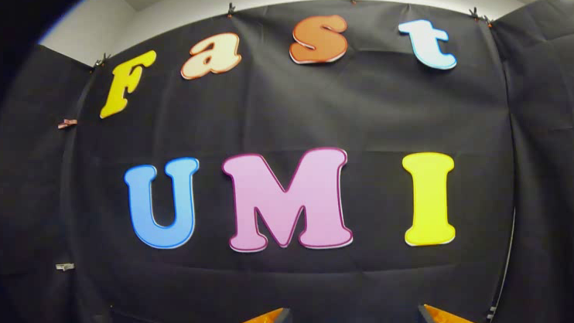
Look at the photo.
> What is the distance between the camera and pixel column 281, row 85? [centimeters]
About 76.9 centimeters.
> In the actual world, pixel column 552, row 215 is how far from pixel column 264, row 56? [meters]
About 1.083 meters.
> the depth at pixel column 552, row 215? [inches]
About 15.7 inches.
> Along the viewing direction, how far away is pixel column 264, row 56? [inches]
About 31.9 inches.
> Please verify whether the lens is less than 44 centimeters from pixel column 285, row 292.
No.
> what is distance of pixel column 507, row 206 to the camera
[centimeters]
About 55.4 centimeters.
